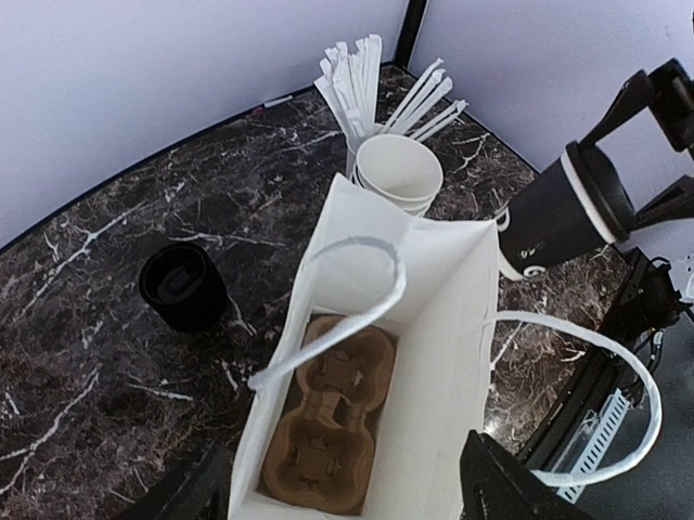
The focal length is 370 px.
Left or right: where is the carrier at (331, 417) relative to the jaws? left
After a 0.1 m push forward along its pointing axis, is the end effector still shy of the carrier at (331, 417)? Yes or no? Yes
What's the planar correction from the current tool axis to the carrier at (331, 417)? Left 0.011 m / down 0.208 m
